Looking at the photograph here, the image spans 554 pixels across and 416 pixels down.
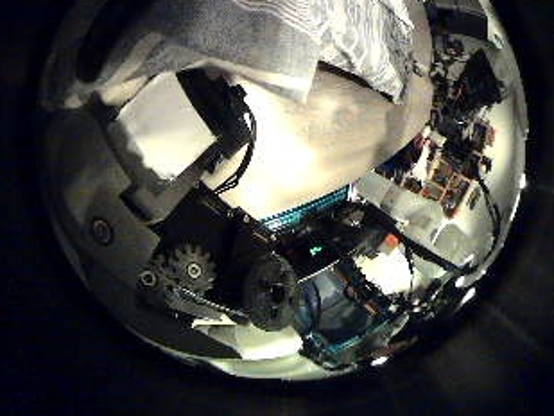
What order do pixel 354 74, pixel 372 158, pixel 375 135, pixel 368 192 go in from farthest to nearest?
pixel 368 192 → pixel 372 158 → pixel 375 135 → pixel 354 74

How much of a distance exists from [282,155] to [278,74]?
0.326ft

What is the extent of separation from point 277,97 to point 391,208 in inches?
16.83

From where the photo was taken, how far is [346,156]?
217 millimetres

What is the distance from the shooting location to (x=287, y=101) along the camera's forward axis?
116mm

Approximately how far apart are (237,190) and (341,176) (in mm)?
191

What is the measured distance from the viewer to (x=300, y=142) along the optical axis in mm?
161

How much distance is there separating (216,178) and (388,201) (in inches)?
17.25

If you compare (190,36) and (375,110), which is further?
(375,110)

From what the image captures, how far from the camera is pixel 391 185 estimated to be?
344mm

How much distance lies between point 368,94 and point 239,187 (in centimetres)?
25.7

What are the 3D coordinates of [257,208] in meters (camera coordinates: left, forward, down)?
(0.030, 0.218, 0.002)

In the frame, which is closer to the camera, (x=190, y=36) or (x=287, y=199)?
(x=190, y=36)

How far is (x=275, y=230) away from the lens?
0.444 metres

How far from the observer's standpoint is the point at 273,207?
0.749 ft

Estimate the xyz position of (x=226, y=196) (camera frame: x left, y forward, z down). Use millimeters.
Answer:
(66, 181, -12)

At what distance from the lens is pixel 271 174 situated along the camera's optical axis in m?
0.181

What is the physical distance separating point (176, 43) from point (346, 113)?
239 mm

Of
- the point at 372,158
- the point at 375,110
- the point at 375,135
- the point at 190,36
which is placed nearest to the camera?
the point at 190,36

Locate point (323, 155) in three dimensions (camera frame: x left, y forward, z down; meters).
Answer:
(-0.072, 0.191, -0.076)

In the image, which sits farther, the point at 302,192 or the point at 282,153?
the point at 302,192

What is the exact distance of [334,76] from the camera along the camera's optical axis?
10.6 cm

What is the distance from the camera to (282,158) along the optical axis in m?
0.169
